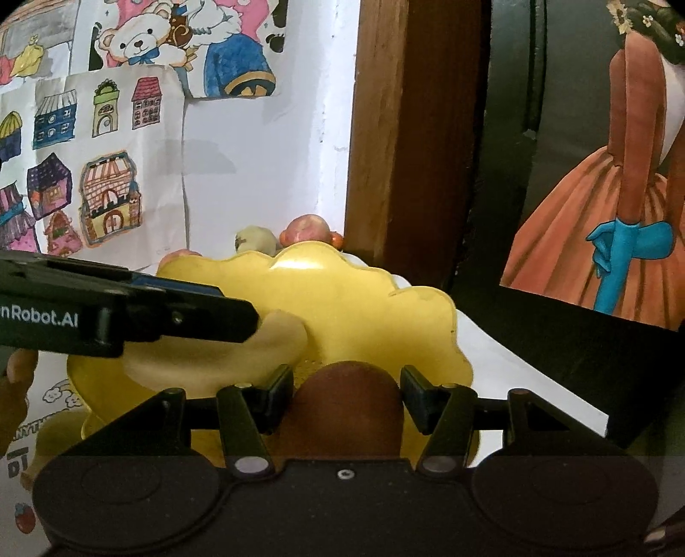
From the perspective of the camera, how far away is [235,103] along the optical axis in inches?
13.63

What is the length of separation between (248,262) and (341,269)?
75 millimetres

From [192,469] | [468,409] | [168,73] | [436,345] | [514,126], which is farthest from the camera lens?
[514,126]

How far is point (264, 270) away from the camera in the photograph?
0.248 meters

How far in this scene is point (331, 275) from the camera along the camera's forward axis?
0.806ft

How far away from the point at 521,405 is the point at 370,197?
0.397m

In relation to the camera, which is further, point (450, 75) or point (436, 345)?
point (450, 75)

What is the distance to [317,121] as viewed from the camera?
0.441 meters

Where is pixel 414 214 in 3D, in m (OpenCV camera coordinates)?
(0.104, -0.125, 0.473)

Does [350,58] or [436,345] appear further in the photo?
[350,58]

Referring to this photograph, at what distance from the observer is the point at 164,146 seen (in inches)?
12.24

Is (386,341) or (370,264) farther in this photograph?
(370,264)

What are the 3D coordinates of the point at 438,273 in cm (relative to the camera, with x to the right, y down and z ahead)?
(18.1, -4.4, 61.3)

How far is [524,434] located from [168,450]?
0.079 m

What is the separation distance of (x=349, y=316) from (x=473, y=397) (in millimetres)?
158

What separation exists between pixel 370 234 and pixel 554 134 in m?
0.399

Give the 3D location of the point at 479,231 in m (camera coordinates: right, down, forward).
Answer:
(0.260, -0.125, 0.579)

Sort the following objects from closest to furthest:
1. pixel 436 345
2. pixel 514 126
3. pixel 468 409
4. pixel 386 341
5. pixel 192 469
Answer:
pixel 192 469 → pixel 468 409 → pixel 436 345 → pixel 386 341 → pixel 514 126

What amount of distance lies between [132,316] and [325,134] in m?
0.455

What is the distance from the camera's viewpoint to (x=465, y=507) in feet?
0.140

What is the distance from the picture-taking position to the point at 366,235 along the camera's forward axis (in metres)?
0.466

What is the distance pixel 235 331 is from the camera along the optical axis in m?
0.121

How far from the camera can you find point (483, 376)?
28.3cm
